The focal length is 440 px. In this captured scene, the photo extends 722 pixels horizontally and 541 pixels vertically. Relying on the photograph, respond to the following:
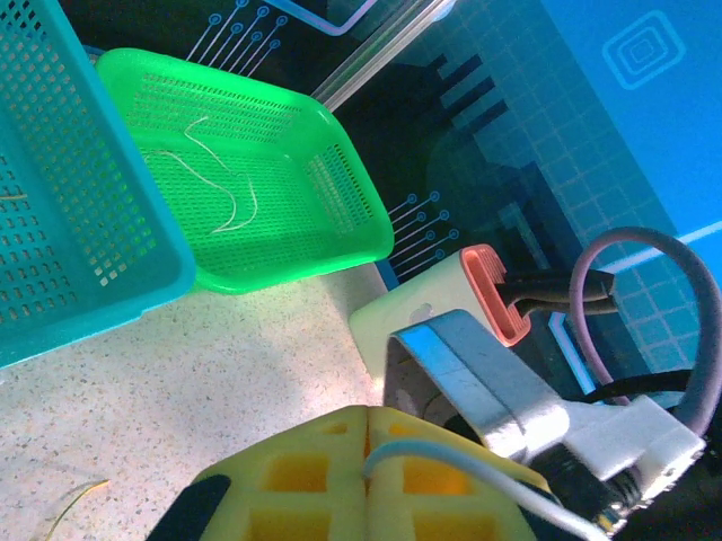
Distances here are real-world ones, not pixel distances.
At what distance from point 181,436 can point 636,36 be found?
712 millimetres

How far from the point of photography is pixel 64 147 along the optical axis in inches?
14.67

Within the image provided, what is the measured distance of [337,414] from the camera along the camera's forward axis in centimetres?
8.5

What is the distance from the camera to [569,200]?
638mm

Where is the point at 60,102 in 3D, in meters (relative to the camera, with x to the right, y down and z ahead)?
(-0.254, -0.142, 0.367)

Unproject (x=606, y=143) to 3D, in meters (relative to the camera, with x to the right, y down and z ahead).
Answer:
(0.339, -0.174, 0.601)

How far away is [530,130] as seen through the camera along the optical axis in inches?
25.76

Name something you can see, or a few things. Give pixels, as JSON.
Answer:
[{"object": "grey-blue cable", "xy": [451, 454]}]

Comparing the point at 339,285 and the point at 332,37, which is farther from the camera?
the point at 332,37

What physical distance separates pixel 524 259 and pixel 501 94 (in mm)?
258

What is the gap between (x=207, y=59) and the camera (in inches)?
24.92

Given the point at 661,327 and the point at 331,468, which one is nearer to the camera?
the point at 331,468

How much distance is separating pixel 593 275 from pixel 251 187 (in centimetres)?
45.1

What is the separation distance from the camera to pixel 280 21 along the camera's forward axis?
2.064 ft

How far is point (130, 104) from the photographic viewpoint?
45.9 centimetres

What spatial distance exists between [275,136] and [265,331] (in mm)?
304

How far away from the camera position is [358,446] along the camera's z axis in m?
0.073
